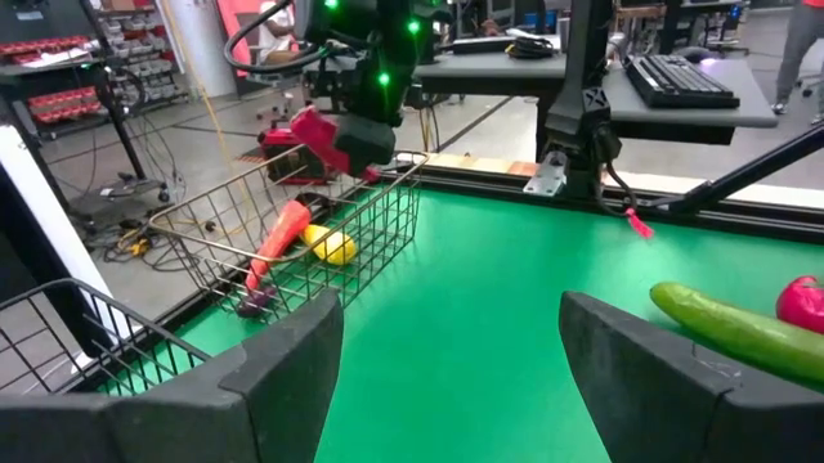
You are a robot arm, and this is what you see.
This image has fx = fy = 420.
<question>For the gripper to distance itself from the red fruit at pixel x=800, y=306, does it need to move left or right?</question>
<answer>left</answer>
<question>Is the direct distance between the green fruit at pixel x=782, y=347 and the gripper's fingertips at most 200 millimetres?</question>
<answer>no</answer>
